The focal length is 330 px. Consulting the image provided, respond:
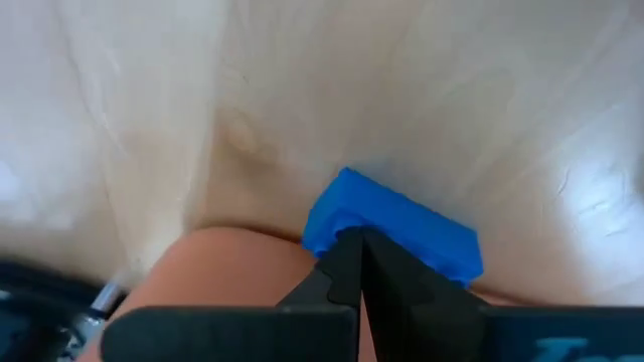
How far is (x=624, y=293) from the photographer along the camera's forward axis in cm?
14.8

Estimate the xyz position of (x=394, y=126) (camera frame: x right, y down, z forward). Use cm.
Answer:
(2.2, -1.8, 10.2)

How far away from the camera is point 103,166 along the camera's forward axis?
0.430 feet

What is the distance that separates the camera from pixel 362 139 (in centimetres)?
10.7

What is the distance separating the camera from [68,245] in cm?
17.9

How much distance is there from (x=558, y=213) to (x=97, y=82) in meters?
0.167

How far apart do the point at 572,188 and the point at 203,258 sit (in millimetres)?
140

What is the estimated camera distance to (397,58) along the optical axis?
88mm

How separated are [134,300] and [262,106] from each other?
9.5 centimetres

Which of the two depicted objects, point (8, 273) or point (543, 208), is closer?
point (543, 208)

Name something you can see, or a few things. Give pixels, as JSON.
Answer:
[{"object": "blue block", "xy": [391, 233]}]

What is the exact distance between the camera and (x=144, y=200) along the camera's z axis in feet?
0.470

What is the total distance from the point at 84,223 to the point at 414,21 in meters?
0.176

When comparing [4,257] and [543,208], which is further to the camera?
[4,257]

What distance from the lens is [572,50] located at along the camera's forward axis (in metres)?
0.081

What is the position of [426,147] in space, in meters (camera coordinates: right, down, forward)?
(0.033, -0.012, 0.106)

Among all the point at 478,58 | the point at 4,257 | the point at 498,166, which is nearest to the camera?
the point at 478,58

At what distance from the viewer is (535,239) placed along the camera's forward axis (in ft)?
0.427
